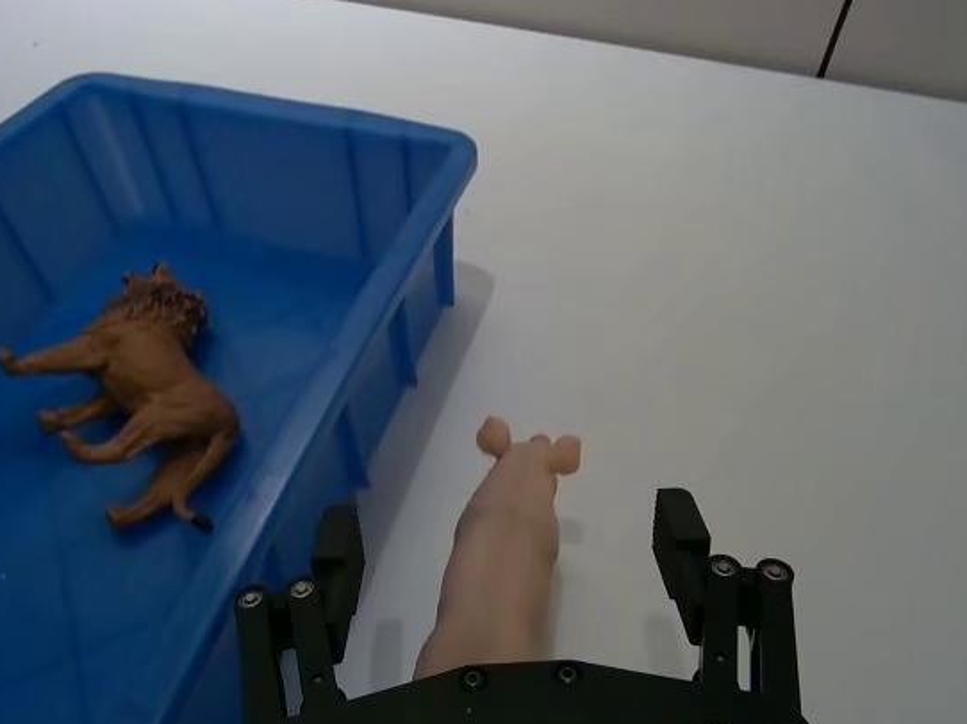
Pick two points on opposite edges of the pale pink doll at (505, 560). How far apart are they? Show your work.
Physical size: about 2.8 cm
Endpoints: (454, 547), (556, 574)
Size in pixels = sqrt((556 - 454)^2 + (574 - 547)^2) = 106 px
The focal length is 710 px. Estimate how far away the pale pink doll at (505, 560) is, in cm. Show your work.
Distance from the camera = focal length * physical size / size in pixels = 710 * 2.8 / 106 = 18.8 cm
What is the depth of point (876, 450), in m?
0.26
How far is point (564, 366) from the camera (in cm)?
28.3
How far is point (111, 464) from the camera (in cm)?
24.3
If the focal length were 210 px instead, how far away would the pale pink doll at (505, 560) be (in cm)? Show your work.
Distance from the camera = focal length * physical size / size in pixels = 210 * 2.8 / 106 = 5.5 cm
